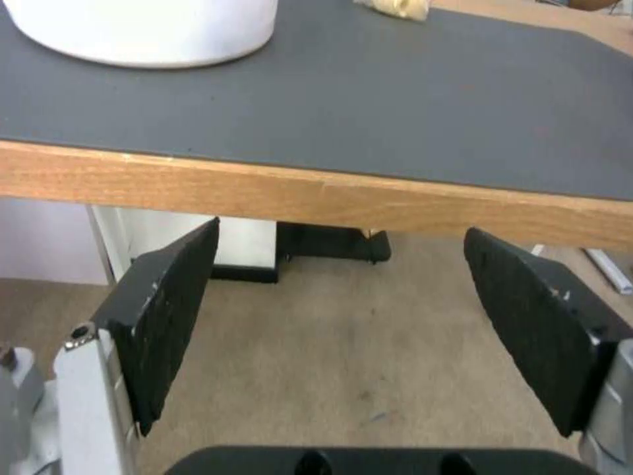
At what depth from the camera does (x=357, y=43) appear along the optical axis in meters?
0.303

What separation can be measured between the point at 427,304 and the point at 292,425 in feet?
1.932

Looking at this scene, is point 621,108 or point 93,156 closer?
point 93,156

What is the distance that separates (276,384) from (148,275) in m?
0.864

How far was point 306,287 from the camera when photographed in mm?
1128

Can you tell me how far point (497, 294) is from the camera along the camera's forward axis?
97mm

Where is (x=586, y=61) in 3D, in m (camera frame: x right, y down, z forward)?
(0.328, -0.162, 0.382)

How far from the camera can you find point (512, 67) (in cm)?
31.9

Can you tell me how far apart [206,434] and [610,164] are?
0.856 m

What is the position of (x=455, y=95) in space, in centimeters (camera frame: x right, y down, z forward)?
(11.0, -8.5, 25.0)

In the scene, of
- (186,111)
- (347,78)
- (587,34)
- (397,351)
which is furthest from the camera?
(397,351)

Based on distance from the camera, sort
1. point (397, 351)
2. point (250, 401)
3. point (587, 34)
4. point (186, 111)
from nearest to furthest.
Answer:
point (186, 111)
point (587, 34)
point (250, 401)
point (397, 351)

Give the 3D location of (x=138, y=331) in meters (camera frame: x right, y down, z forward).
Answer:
(-0.042, 0.017, 0.078)

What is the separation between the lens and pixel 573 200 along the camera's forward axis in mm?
177

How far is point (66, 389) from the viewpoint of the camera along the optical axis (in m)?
0.067

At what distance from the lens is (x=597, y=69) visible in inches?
14.43

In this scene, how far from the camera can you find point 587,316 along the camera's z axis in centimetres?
7.3

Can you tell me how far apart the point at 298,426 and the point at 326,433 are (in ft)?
0.240

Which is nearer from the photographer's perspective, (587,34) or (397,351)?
(587,34)

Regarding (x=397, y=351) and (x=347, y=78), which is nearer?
(x=347, y=78)

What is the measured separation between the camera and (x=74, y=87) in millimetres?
179

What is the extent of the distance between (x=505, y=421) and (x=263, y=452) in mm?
1083

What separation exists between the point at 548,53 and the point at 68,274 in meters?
1.261
